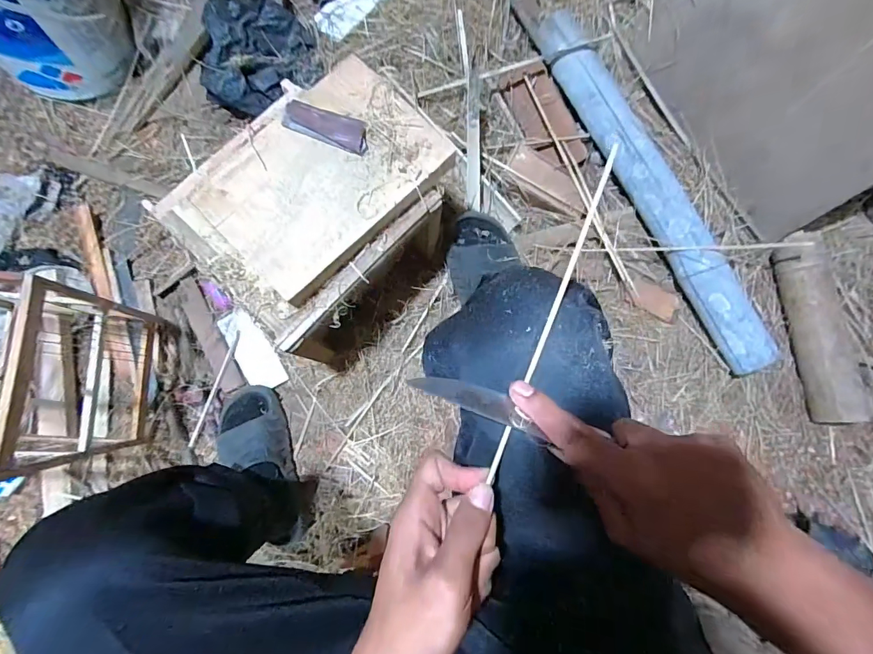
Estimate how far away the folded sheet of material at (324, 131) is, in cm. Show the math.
Endpoints: (283, 113), (366, 140)
Real span ≈ 10.9 cm
Span in pixels = sqrt((366 - 283)^2 + (140 - 113)^2) = 87 px
Focal length ≈ 430 px
Depth = focal length * real span / span in pixels = 430 * 10.9 / 87 = 53.9 cm
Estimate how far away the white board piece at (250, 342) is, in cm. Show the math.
Endpoints: (232, 311), (273, 387)
Real span ≈ 15.9 cm
Span in pixels = sqrt((273 - 232)^2 + (387 - 311)^2) = 86 px
Depth = focal length * real span / span in pixels = 430 * 15.9 / 86 = 79.5 cm
